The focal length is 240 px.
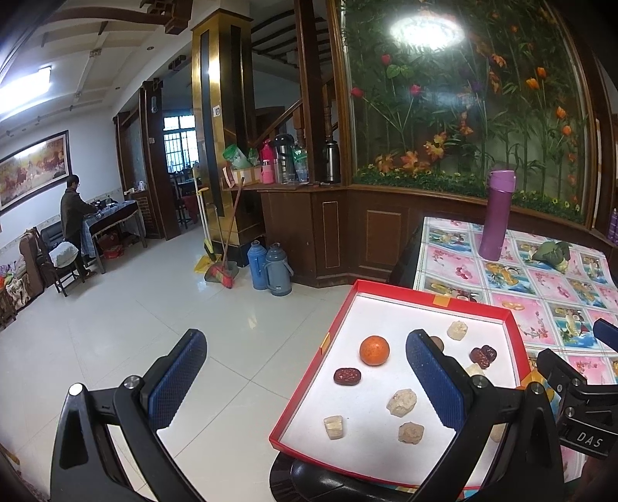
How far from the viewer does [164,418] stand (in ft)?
0.198

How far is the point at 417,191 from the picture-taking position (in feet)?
4.096

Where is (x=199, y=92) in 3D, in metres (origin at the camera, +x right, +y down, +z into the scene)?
(-0.979, -1.540, 1.600)

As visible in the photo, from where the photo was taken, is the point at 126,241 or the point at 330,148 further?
the point at 126,241

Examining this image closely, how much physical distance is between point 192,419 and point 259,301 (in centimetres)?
97.8

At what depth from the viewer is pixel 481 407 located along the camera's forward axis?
0.163 ft

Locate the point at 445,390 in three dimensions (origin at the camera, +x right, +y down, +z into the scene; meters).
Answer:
(0.051, 0.048, 0.067)

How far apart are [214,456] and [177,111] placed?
228.48 inches

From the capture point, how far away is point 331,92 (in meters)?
1.427

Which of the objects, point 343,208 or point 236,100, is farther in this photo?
point 236,100

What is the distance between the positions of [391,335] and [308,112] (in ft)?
5.000

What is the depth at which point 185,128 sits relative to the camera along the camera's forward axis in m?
4.386

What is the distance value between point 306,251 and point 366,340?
143.3 centimetres

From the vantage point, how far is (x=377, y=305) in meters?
0.335

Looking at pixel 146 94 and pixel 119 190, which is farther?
pixel 119 190

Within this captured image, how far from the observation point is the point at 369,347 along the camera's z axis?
9.13 inches

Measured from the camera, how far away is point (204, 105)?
163.5 cm
